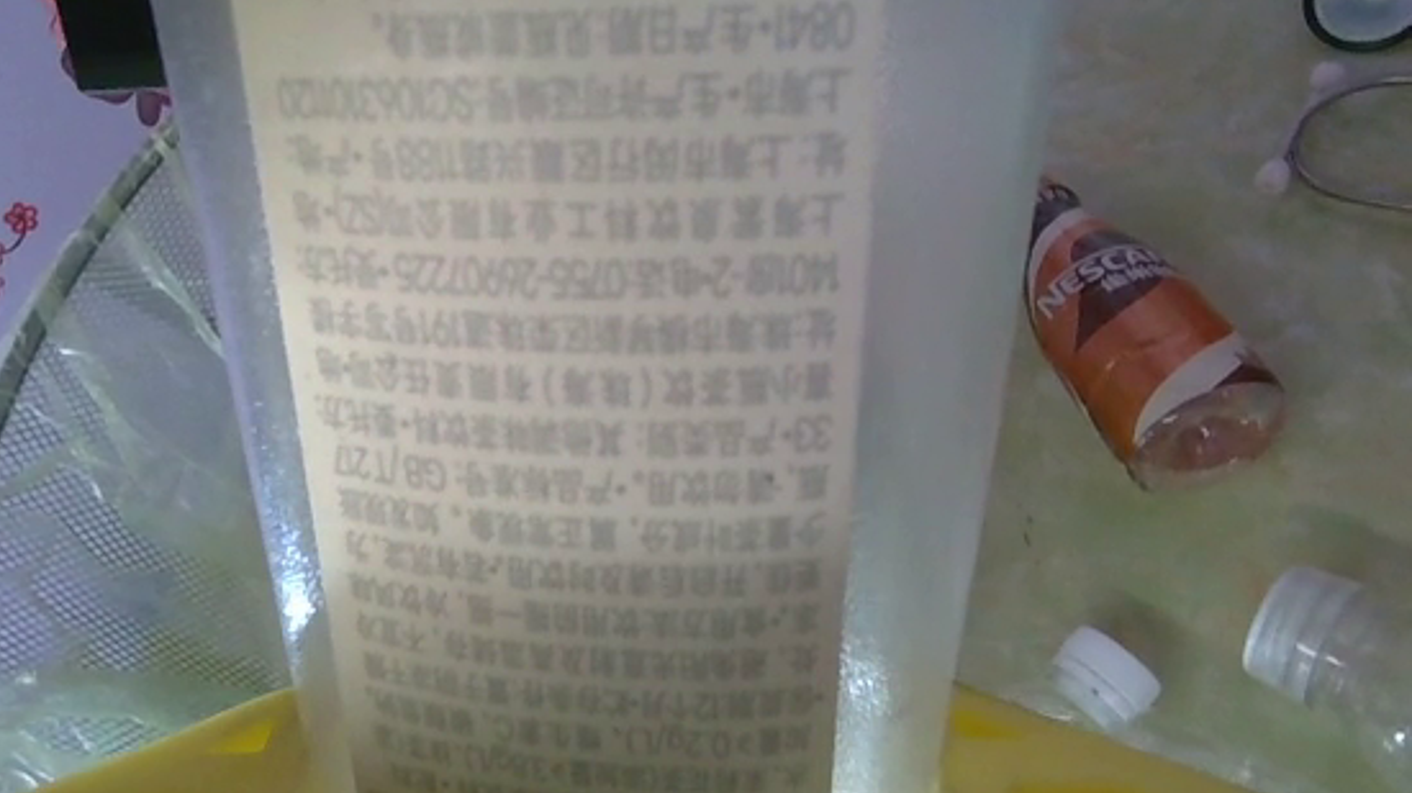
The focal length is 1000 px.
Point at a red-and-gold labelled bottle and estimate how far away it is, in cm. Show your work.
Pixel: (1174, 391)
Edges: (1068, 387), (1190, 285)
Apparent span = √((1190 − 1068)² + (387 − 285)²) = 159 px
True span ≈ 5.5 cm
Distance from the camera = focal length × true span / apparent span = 1000 × 5.5 / 159 = 34.6 cm
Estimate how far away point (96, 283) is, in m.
0.357
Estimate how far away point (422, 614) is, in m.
0.063
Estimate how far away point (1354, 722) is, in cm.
29.1
